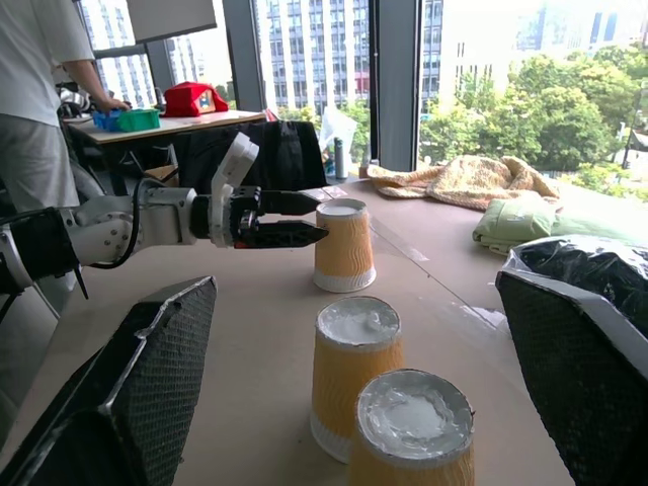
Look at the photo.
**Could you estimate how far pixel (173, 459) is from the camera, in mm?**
73 mm, roughly.

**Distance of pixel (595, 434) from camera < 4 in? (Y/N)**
Y.

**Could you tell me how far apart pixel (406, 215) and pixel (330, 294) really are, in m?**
Somewhere around 0.247 m.

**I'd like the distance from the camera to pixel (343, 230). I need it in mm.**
That's 407 mm.

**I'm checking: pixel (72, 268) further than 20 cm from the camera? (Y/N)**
Y.

